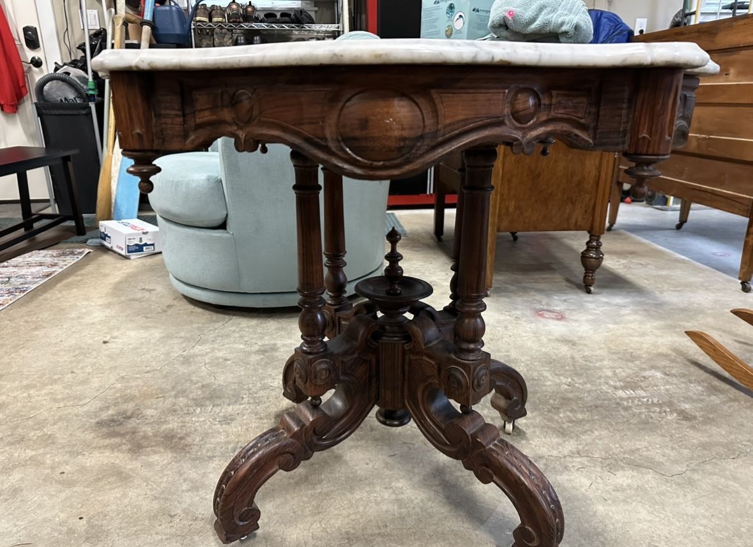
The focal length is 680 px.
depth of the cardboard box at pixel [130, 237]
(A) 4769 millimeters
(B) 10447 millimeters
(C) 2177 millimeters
C
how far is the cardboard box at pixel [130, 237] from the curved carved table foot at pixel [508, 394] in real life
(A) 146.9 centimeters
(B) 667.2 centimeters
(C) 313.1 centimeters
A
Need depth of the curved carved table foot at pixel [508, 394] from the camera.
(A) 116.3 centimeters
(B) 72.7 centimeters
A
